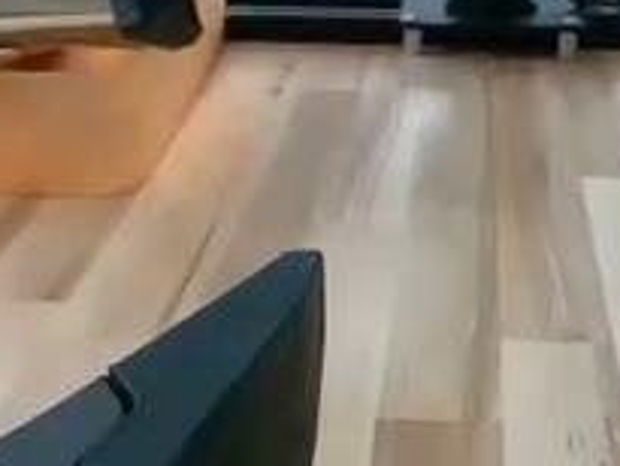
(1) Any idea how far the point at column 52, row 388 is from the point at column 52, row 140? (in m) Just the number.
Solution: 0.158
(2) The point at column 37, row 364 is how far from the camera? (in m) Just the number.
Solution: 0.389
(3) Range to the point at column 243, row 34? (in m) Just the number.
Solution: 0.715
